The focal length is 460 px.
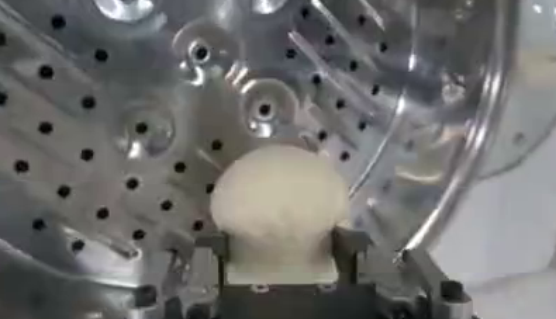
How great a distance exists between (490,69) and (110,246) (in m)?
0.226

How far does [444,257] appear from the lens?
1.999 feet

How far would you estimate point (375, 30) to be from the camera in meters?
0.285

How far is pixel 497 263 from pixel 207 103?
56.8cm

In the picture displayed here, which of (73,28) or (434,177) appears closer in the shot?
(73,28)

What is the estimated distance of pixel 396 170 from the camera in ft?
0.946

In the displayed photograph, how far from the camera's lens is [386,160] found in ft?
0.980

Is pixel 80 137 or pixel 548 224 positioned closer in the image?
pixel 80 137

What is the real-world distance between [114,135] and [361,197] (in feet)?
0.512

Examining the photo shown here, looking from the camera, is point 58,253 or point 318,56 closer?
point 58,253

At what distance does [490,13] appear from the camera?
0.769ft

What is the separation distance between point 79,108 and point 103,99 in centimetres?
1.3

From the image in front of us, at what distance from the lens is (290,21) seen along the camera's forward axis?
0.847 feet

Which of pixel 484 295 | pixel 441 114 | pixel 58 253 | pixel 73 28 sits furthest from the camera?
pixel 484 295

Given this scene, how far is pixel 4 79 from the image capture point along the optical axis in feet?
0.675

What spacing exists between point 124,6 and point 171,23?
0.079 feet

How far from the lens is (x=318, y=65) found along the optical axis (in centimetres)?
27.5

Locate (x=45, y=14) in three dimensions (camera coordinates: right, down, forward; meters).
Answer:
(-0.108, -0.067, 0.204)

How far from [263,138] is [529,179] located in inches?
19.87

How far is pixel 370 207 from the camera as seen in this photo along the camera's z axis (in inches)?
11.36

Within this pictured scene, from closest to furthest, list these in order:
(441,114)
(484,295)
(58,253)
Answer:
1. (58,253)
2. (441,114)
3. (484,295)

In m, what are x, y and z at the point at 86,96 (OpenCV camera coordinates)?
(-0.096, -0.032, 0.224)

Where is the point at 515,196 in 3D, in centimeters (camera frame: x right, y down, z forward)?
(32.1, 4.9, 63.2)
